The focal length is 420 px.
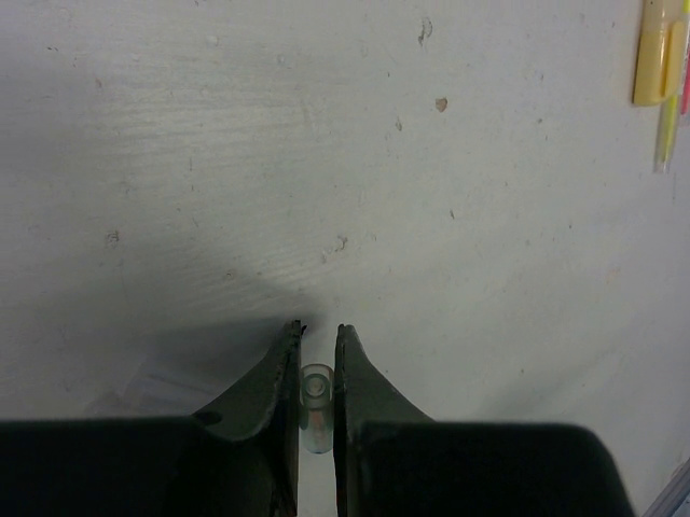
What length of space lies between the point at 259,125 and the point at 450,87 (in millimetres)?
84

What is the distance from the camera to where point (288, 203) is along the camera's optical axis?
13.9cm

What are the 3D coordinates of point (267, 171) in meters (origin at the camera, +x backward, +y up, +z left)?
(-0.132, 0.028, 0.026)

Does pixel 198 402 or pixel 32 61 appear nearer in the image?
pixel 32 61

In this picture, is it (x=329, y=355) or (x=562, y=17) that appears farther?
(x=562, y=17)

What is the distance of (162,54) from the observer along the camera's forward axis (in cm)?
10.8

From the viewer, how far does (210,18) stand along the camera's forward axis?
0.112 meters

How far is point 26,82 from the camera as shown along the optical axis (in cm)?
9.4

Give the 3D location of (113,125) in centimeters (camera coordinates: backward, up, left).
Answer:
(-10.5, 3.4, 6.0)

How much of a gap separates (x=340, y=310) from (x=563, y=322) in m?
0.183

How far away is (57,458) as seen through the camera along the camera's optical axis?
1.22 inches

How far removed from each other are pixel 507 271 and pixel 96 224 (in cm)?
18.8

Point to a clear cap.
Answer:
[315, 414]

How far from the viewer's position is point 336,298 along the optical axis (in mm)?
160

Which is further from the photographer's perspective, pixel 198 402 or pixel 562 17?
pixel 562 17

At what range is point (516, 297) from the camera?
0.767ft

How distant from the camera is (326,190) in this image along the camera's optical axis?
146 mm

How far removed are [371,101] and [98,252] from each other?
3.90 inches
